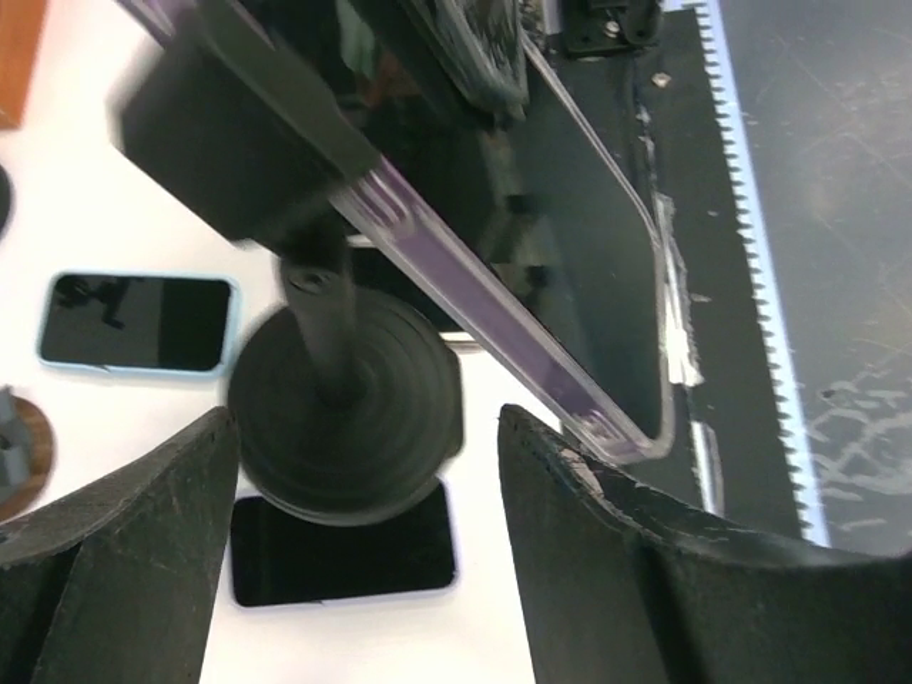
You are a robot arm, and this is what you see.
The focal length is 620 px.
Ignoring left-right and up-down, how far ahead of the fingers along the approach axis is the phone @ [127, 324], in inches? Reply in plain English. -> Estimated 8.5 inches.
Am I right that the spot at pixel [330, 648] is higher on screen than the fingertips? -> No.
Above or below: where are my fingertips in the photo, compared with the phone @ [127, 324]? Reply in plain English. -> In the photo, the fingertips are below the phone @ [127, 324].
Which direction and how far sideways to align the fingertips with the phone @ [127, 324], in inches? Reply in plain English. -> Something like 7.0 inches left.
